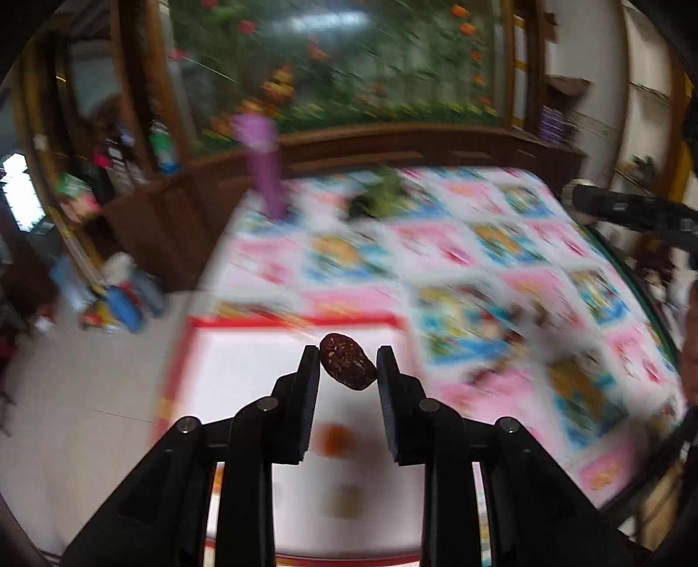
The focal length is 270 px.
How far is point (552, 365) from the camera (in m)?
0.242
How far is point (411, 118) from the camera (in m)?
1.103
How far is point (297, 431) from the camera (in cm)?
7.0
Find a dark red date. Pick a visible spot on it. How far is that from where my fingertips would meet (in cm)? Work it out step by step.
Where the fingertips would meet: at (345, 357), depth ≈ 13.1 cm
Dark red date: at (343, 357), depth ≈ 11.7 cm
Ahead = object depth - fingertip depth = 11.7 - 13.1 = -1.4 cm
Right of the fingertips ≈ -0.1 cm
Down from the fingertips ≈ -0.4 cm
Distance = sqrt(ahead^2 + right^2 + down^2) = sqrt((-1.4)^2 + (-0.1)^2 + (-0.4)^2) = 1.5 cm
